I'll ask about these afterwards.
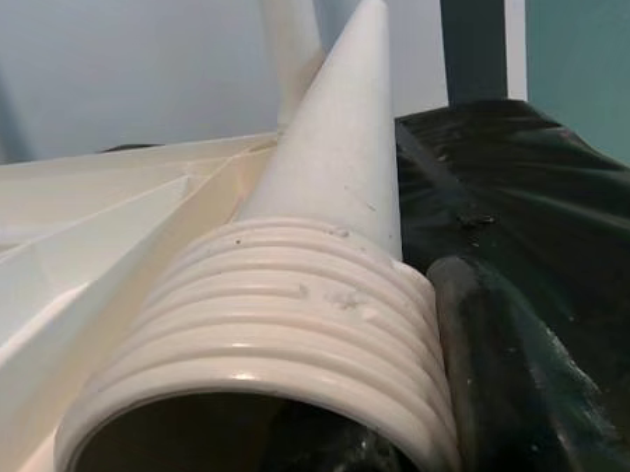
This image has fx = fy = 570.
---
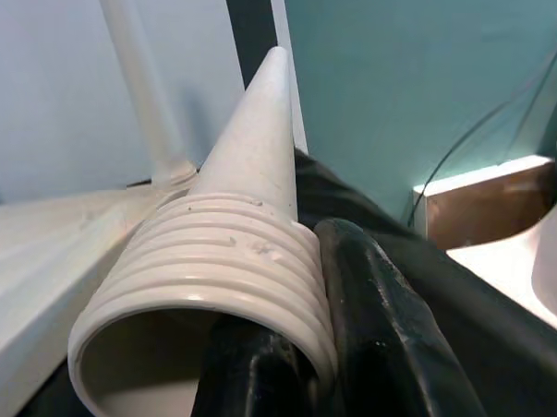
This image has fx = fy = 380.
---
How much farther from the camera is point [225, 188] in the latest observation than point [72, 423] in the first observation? 1.1 inches
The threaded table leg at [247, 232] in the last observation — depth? 2.7 inches
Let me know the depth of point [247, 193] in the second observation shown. 3.5 inches
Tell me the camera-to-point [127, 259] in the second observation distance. 2.6 inches
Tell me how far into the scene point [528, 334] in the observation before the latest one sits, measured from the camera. 2.4 inches
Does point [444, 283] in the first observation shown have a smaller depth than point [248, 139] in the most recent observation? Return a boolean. true
